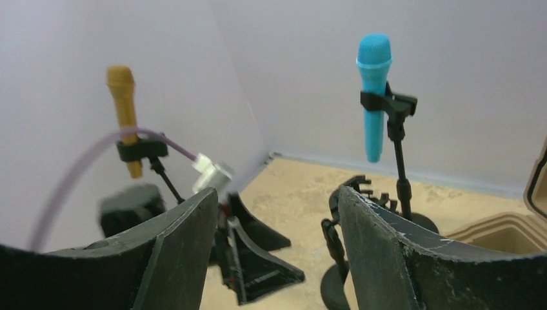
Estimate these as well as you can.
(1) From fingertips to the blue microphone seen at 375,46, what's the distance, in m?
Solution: 0.311
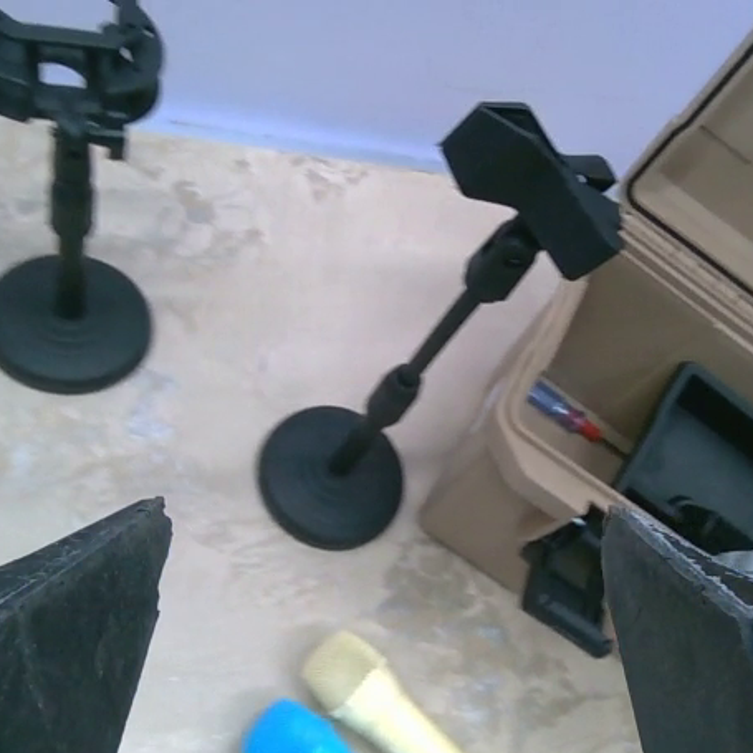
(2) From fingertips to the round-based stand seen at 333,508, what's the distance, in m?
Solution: 0.359
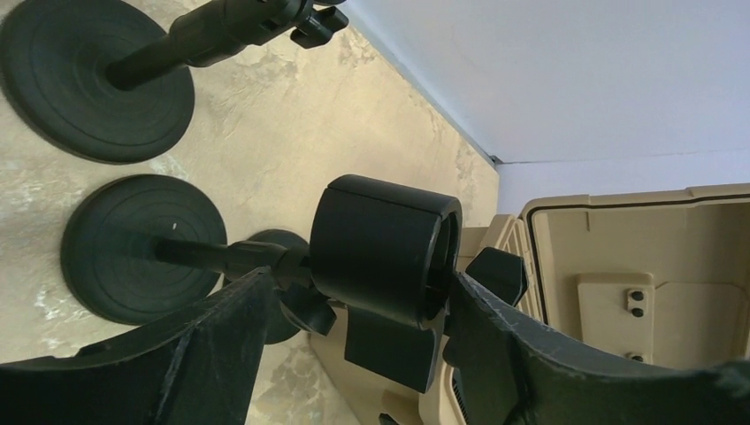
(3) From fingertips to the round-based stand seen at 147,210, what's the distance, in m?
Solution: 0.197
